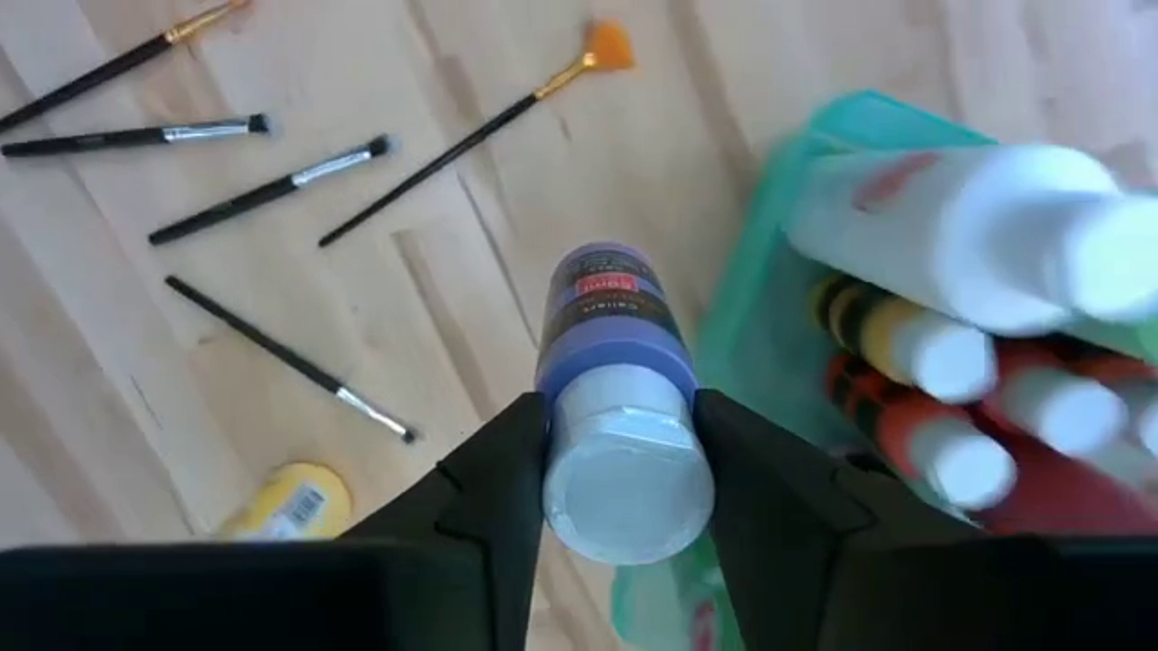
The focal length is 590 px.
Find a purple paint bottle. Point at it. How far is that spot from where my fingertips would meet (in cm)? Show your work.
Where the fingertips would meet: at (635, 420), depth ≈ 10.9 cm
Purple paint bottle: at (628, 489), depth ≈ 8.7 cm
Forward = object depth - fingertip depth = 8.7 - 10.9 = -2.2 cm
Right of the fingertips ≈ -0.3 cm
Down from the fingertips ≈ 0.7 cm
Distance = sqrt(forward^2 + right^2 + down^2) = sqrt((-2.2)^2 + (-0.3)^2 + 0.7^2) = 2.3 cm
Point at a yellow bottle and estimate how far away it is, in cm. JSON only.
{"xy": [299, 509], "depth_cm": 28.6}
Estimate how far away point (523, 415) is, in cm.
9.2
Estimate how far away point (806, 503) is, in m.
0.066
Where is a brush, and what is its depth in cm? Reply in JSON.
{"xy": [608, 55], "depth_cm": 26.8}
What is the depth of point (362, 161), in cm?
28.3
